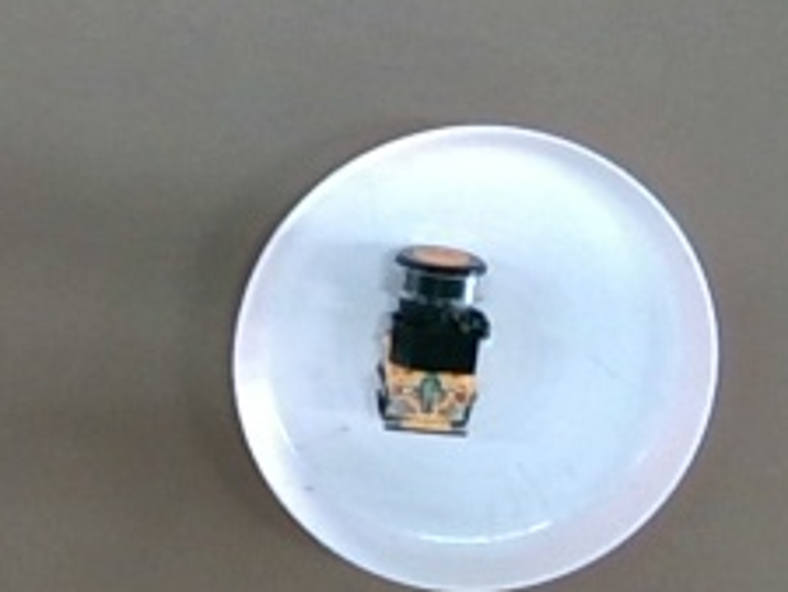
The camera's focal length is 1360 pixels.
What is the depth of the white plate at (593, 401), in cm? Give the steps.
Actual size ≈ 18.6 cm
Opposite edges: (236, 359), (716, 359)
Size in pixels = 716 − 236 = 480 px
Depth = focal length × actual size / size in pixels = 1360 × 18.6 / 480 = 52.7 cm
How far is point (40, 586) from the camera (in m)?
0.559
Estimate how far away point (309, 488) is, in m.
0.538
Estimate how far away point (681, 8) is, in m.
0.514
